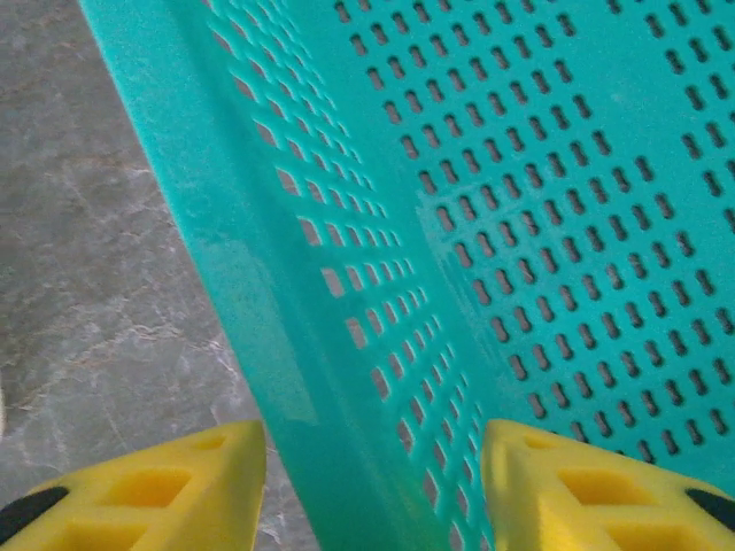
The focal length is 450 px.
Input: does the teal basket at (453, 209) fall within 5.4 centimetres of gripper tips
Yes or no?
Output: no
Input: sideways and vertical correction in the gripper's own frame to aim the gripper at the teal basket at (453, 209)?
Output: right: 3.0 centimetres; up: 2.0 centimetres
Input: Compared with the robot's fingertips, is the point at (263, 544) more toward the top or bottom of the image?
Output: bottom
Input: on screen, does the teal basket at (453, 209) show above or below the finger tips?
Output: above
